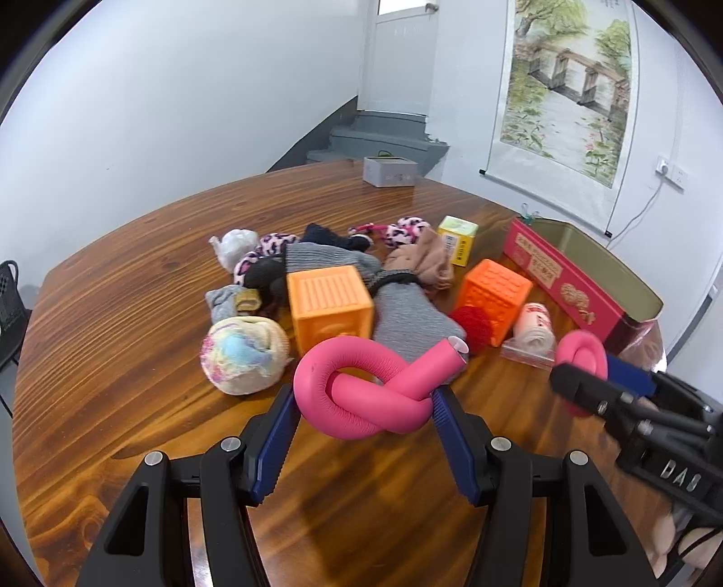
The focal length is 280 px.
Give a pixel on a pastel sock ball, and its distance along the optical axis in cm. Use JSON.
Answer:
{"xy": [244, 355], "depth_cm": 15.6}

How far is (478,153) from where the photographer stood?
127.4cm

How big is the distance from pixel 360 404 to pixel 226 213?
1.572ft

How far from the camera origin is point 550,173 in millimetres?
1013

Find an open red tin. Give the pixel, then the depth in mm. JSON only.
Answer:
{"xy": [583, 289], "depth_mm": 249}

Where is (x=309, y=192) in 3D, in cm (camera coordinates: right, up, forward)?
(-11.6, 26.0, 52.8)

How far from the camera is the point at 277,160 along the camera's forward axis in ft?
5.548

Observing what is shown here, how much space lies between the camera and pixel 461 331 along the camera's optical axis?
176 millimetres

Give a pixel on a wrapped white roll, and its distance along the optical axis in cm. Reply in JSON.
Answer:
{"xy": [536, 332], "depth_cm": 20.3}

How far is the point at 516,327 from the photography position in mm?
224

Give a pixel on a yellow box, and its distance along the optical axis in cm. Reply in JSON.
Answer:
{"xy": [459, 239], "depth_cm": 31.6}

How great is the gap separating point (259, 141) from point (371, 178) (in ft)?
4.818

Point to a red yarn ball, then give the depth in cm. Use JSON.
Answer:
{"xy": [472, 328], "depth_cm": 20.3}

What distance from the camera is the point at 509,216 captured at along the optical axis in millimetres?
524

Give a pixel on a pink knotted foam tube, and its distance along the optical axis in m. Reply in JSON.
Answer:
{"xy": [357, 402], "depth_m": 0.108}

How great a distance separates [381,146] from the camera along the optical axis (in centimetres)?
154.4

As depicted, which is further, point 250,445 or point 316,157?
point 316,157

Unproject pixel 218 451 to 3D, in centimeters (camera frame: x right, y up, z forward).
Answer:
(-4.5, -4.2, 7.0)

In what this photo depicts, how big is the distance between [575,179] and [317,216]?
4.223 feet

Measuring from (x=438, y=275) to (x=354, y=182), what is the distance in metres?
0.494

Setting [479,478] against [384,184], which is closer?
[479,478]

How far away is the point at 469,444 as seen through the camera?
76mm

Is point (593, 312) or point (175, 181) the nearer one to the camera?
point (593, 312)
